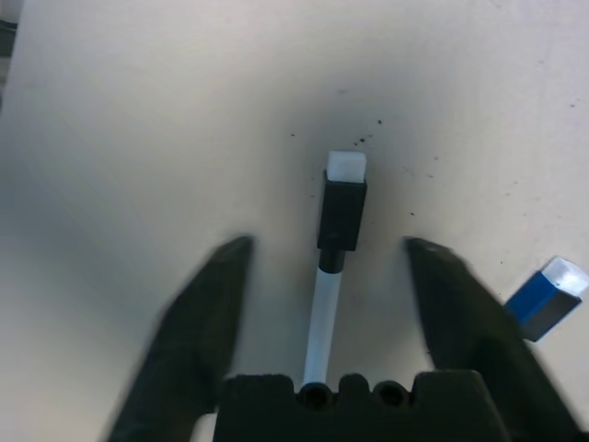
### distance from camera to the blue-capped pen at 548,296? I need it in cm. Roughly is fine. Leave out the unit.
13

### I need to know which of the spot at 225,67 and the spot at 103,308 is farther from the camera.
spot at 103,308

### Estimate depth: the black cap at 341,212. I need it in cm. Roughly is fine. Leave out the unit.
12

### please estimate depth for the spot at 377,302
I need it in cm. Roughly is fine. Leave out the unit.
14

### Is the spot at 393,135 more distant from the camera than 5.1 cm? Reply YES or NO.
YES.

